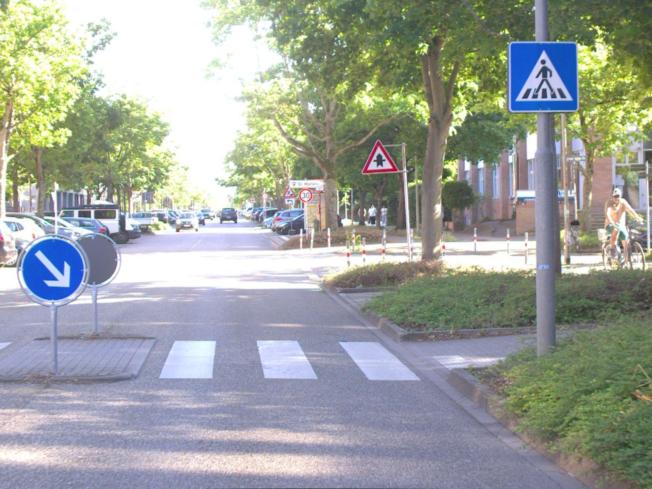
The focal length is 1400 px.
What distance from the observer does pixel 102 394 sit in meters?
12.1

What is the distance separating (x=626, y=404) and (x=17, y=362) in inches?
321

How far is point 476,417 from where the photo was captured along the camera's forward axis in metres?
11.2

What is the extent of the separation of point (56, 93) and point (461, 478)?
1624 inches

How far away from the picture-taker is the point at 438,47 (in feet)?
88.1

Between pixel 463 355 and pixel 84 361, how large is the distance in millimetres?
4161

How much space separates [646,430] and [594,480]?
17.9 inches

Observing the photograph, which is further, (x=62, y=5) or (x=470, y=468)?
(x=62, y=5)

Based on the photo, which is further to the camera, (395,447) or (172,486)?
(395,447)

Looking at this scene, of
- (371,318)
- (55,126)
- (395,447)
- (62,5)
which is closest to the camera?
(395,447)

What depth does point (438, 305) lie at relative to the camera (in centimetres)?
1908

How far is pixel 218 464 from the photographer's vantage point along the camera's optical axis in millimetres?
8703

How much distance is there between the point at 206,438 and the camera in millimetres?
9760

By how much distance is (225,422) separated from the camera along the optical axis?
34.3 ft

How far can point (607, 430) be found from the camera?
8.09 m

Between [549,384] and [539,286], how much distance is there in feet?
27.1

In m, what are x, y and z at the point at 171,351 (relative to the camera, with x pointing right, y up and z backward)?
(-1.75, -1.21, -15.83)

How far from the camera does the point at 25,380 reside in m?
12.7

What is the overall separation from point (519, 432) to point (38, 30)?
1548 inches

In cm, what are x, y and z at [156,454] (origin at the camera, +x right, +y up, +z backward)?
(-110, -136, -907)

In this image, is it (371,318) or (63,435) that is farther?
(371,318)

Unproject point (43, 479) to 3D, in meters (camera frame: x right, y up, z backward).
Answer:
(-1.64, -1.36, -8.12)

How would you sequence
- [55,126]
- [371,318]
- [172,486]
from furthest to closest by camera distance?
[55,126] > [371,318] > [172,486]
